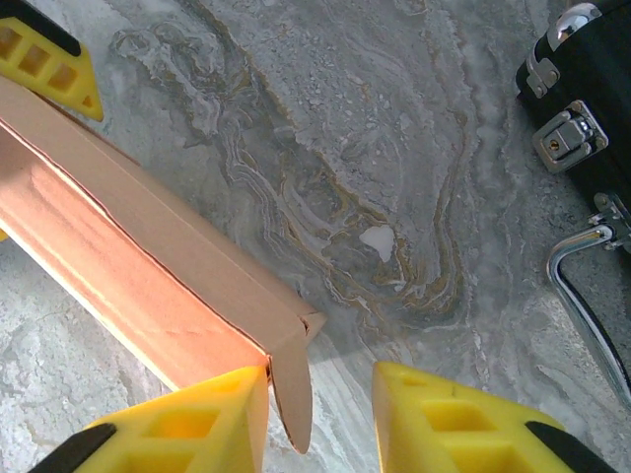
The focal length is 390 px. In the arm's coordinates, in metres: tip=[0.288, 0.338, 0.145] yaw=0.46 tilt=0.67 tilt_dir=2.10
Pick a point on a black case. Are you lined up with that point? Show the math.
Black case: at (573, 78)
Spot straight below the gripper: (334, 350)
Error right in the image ≈ 0.119 m
Error up in the image ≈ 0.124 m
Image right, in the arm's axes = (cos(yaw), sin(yaw)) = (cos(0.46), sin(0.46)) = (0.896, 0.444)
Image up, in the arm's axes = (-sin(yaw), cos(yaw)) = (-0.444, 0.896)
Move = error right × image right + error up × image up = 0.119 × (0.896, 0.444) + 0.124 × (-0.444, 0.896) = (0.052, 0.164) m
Goal = tip + move = (0.288, 0.338) + (0.052, 0.164) = (0.340, 0.502) m
Length of the move = √(0.052² + 0.164²) = 0.172 m
Lined up (within 0.02 m)? 0.172 ≥ 0.02, so no
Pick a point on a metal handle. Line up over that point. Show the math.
Metal handle: at (601, 347)
Spot straight below the gripper: (334, 350)
Error right in the image ≈ 0.139 m
Error up in the image ≈ -0.001 m
Image right, in the arm's axes = (cos(yaw), sin(yaw)) = (cos(0.46), sin(0.46)) = (0.896, 0.444)
Image up, in the arm's axes = (-sin(yaw), cos(yaw)) = (-0.444, 0.896)
Move = error right × image right + error up × image up = 0.139 × (0.896, 0.444) + (-0.001) × (-0.444, 0.896) = (0.125, 0.061) m
Goal = tip + move = (0.288, 0.338) + (0.125, 0.061) = (0.413, 0.399) m
Length of the move = √(0.125² + 0.061²) = 0.139 m
Already lined up (within 0.02 m)? 0.139 ≥ 0.02, so no
